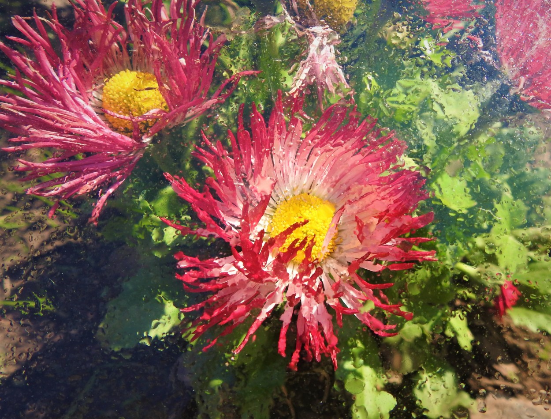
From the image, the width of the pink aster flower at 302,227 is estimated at 66 mm.
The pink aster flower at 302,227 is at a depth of 113 mm.
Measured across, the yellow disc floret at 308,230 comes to 18 mm.
